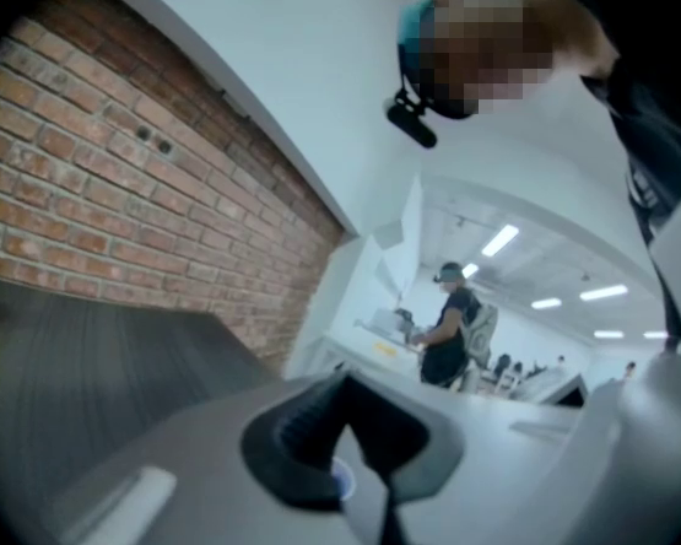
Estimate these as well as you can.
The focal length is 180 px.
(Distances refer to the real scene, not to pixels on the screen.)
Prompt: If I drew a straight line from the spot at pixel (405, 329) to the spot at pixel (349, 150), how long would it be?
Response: Somewhere around 279.8 centimeters.

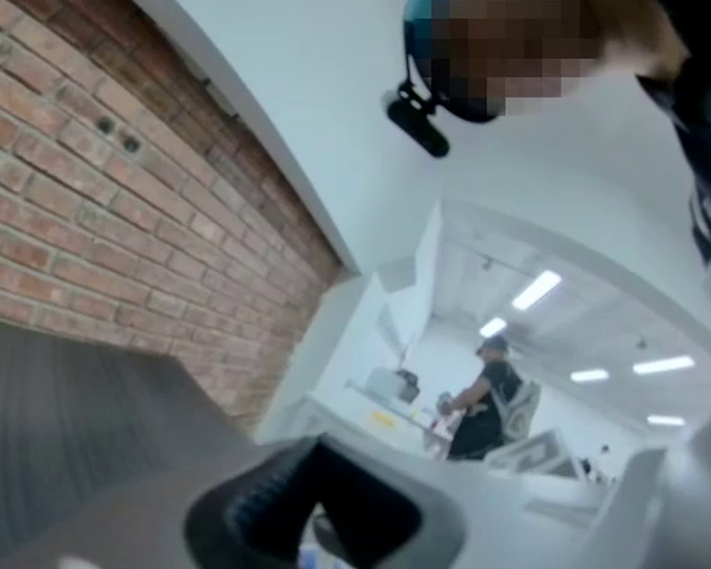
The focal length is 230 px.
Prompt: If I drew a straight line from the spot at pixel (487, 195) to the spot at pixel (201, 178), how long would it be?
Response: Somewhere around 149.6 centimeters.

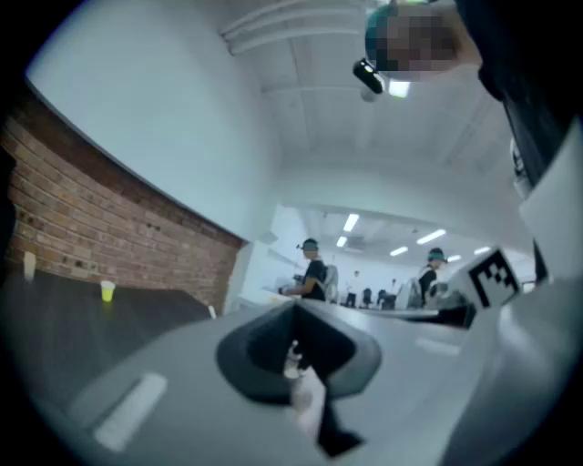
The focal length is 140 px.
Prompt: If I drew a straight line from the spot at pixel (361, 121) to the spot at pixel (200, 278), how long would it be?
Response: Somewhere around 283.0 centimeters.

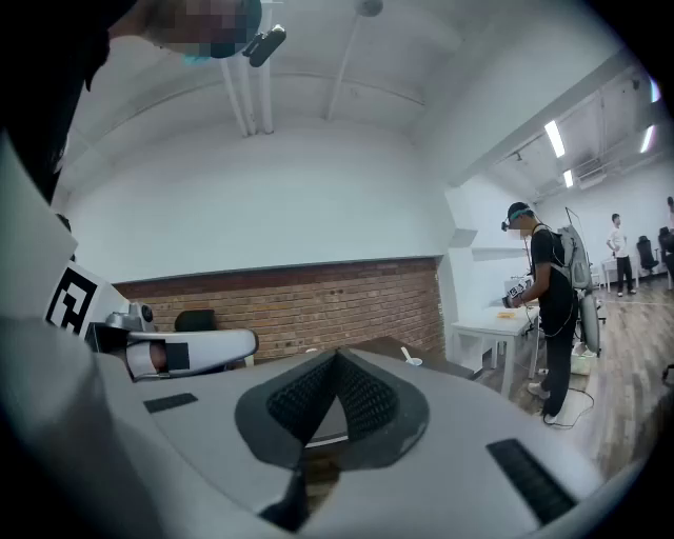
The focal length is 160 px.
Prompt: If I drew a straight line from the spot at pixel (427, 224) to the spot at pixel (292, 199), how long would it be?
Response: Somewhere around 126.2 centimeters.

